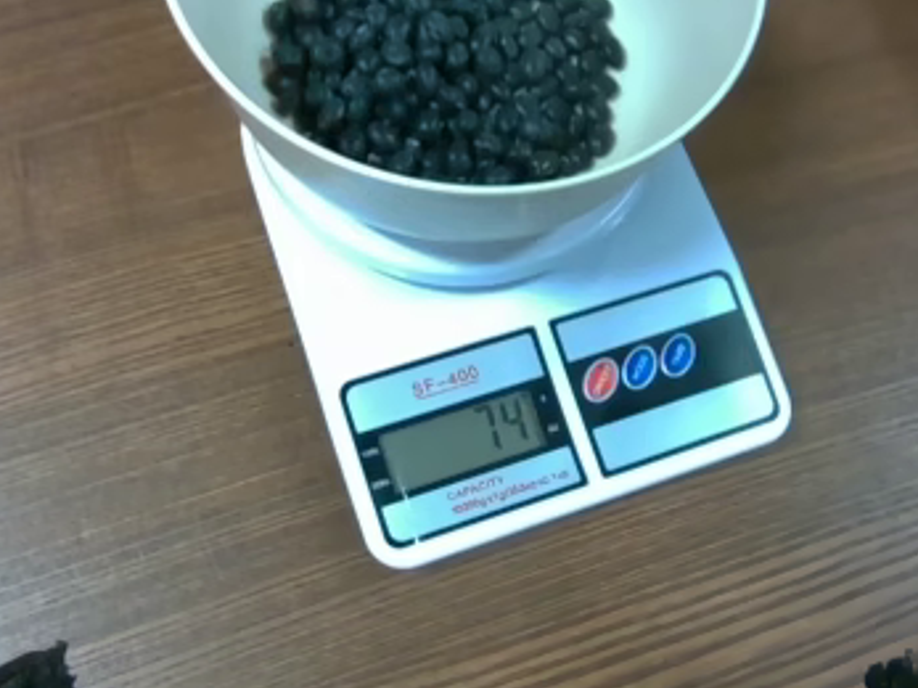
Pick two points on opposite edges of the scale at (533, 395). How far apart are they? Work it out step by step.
Actual size ~ 15.0 cm
Opposite edges: (307, 356), (718, 224)
Size in pixels = sqrt((718 - 307)**2 + (356 - 224)**2) = 432 px
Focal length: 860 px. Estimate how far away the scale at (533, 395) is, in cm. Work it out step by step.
Distance from the camera = focal length * actual size / size in pixels = 860 * 15.0 / 432 = 29.9 cm
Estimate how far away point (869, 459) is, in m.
0.31
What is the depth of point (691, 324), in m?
0.30
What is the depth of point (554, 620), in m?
0.28
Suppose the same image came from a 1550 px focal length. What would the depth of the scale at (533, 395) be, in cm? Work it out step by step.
Distance from the camera = focal length * actual size / size in pixels = 1550 * 15.0 / 432 = 53.8 cm
